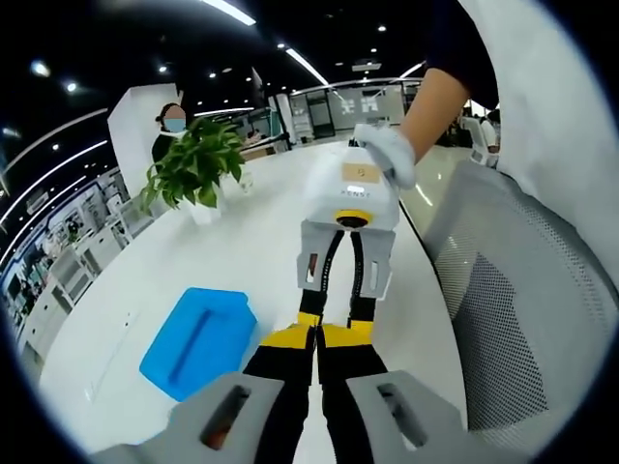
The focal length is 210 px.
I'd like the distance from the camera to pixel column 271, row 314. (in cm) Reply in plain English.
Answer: The distance from the camera to pixel column 271, row 314 is 27.3 cm.
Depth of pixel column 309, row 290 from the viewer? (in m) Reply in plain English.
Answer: Pixel column 309, row 290 appears at a camera distance of 0.181 m.
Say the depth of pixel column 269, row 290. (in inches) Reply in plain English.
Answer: The estimated depth of pixel column 269, row 290 from the camera is 12.4 in.
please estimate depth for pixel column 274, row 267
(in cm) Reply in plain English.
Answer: The depth of pixel column 274, row 267 is 36.4 cm.
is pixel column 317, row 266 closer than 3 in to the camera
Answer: No.
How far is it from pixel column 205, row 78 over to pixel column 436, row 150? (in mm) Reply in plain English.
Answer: As the crow flies, pixel column 205, row 78 to pixel column 436, row 150 is 5485 mm.
